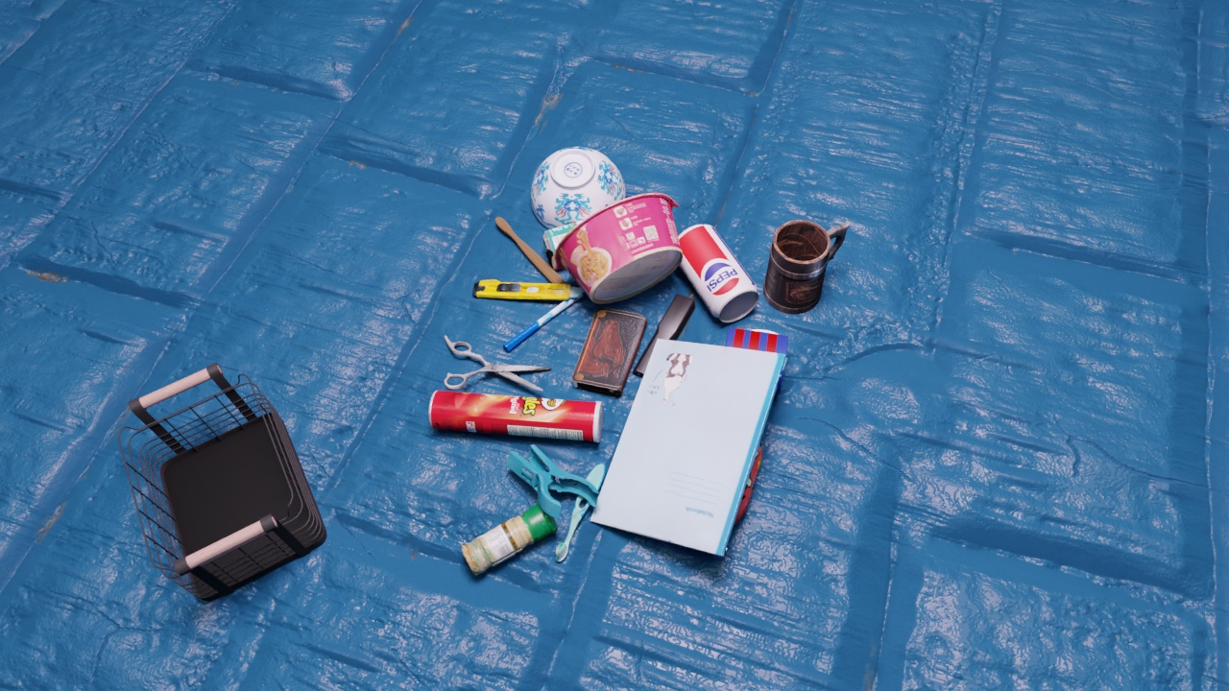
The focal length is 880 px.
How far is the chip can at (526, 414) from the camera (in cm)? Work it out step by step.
Edge pixels: (429, 408), (602, 422)
True span across the view ≈ 22.1 cm
Span in the image = sqrt((602 - 429)^2 + (422 - 408)^2) = 174 px
Distance = focal length * true span / span in the image = 880 * 22.1 / 174 = 111.8 cm
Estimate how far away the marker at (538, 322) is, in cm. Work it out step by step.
Edge pixels: (504, 350), (582, 292)
True span across the view ≈ 13.5 cm
Span in the image = sqrt((582 - 504)^2 + (350 - 292)^2) = 97 px
Distance = focal length * true span / span in the image = 880 * 13.5 / 97 = 122.5 cm
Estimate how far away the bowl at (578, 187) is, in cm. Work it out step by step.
Edge pixels: (530, 189), (626, 188)
True span across the view ≈ 14.1 cm
Span in the image = sqrt((626 - 530)^2 + (189 - 188)^2) = 96 px
Distance = focal length * true span / span in the image = 880 * 14.1 / 96 = 129.2 cm
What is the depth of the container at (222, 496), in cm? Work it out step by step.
Edge pixels: (171, 383), (252, 579)
True span across the view ≈ 25.1 cm
Span in the image = sqrt((252 - 171)^2 + (579 - 383)^2) = 212 px
Distance = focal length * true span / span in the image = 880 * 25.1 / 212 = 104.2 cm
